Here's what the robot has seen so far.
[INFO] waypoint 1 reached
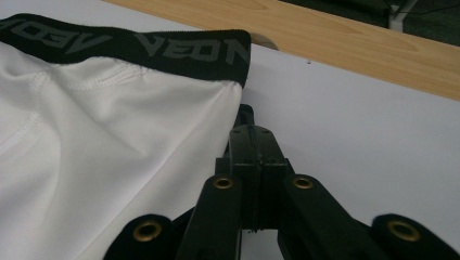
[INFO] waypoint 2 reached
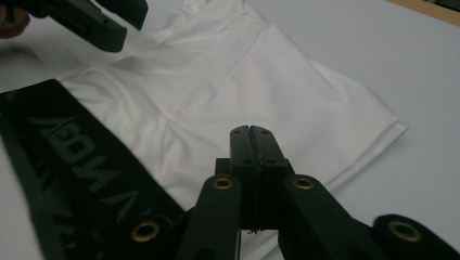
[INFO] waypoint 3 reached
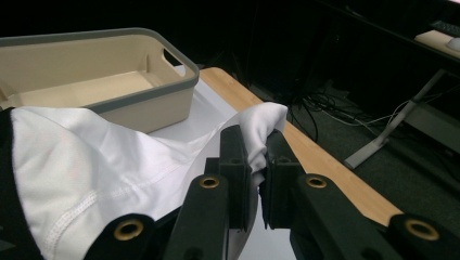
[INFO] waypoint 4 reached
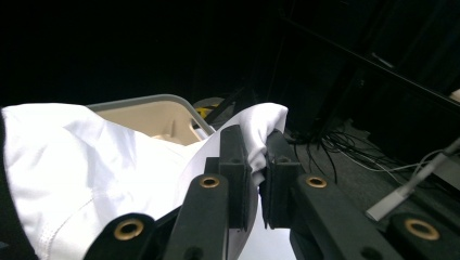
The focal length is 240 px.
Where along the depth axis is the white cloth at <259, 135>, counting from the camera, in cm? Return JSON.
{"estimate_cm": 10}
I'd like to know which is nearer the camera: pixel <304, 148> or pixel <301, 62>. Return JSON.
{"estimate": "pixel <301, 62>"}
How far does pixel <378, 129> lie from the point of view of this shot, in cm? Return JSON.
{"estimate_cm": 180}
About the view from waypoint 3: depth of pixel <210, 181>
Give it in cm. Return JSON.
{"estimate_cm": 7}
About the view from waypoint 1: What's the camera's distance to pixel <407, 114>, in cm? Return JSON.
{"estimate_cm": 15}
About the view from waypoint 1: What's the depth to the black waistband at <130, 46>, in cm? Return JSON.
{"estimate_cm": 17}
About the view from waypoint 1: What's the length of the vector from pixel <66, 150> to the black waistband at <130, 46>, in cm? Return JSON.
{"estimate_cm": 9}
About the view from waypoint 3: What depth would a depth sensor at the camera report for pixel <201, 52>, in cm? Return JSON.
{"estimate_cm": 159}
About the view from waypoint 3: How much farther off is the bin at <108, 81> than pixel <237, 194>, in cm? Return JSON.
{"estimate_cm": 37}
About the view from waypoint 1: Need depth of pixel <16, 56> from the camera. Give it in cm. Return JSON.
{"estimate_cm": 15}
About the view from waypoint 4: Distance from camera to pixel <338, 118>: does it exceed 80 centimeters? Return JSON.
{"estimate": true}
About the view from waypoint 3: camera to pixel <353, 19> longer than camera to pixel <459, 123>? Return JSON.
{"estimate": false}
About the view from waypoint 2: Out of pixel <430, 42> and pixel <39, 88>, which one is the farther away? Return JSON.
{"estimate": "pixel <430, 42>"}
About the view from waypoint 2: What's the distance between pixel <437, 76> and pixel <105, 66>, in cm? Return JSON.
{"estimate_cm": 29}
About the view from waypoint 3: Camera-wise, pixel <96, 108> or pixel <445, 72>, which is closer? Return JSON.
{"estimate": "pixel <96, 108>"}
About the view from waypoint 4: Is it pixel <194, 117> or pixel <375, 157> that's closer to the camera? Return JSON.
{"estimate": "pixel <194, 117>"}
